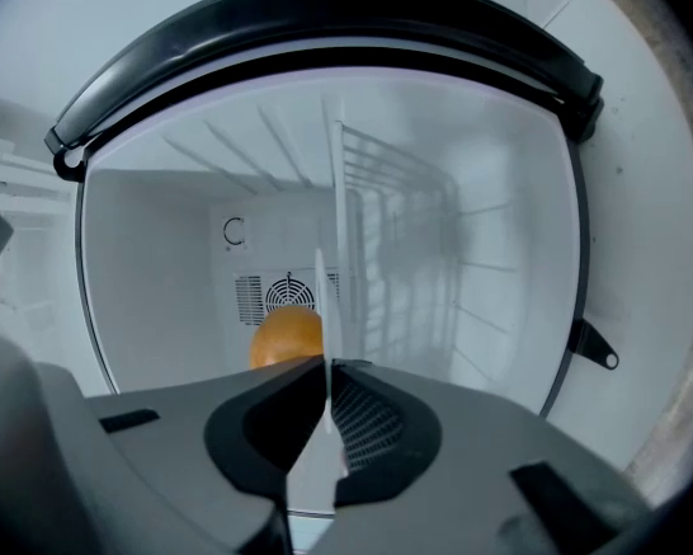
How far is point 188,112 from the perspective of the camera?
7.2 centimetres

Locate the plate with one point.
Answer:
(324, 301)

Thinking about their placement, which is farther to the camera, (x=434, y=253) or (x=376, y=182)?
(x=434, y=253)

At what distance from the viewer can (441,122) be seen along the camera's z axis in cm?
11.0

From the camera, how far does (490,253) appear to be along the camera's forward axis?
195mm

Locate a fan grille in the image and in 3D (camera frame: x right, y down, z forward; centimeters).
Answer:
(290, 294), at (-9.0, 2.7, 29.8)

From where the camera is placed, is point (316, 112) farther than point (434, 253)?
No

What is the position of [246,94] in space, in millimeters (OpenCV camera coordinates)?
(-56, -106, 74)

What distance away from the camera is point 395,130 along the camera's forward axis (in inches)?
4.86

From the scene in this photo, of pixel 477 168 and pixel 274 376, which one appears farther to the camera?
pixel 477 168

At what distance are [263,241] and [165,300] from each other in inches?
6.60

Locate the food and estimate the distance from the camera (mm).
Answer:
(287, 337), 129 mm

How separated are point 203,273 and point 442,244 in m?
0.392

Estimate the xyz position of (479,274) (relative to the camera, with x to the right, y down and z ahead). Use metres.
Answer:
(0.167, -0.001, 0.219)

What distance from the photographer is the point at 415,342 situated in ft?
1.067

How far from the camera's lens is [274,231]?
0.285 meters

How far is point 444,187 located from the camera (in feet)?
0.824

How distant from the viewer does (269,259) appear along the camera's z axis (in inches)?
11.52

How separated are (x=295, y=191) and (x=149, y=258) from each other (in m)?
0.214

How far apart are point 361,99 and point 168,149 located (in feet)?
0.511
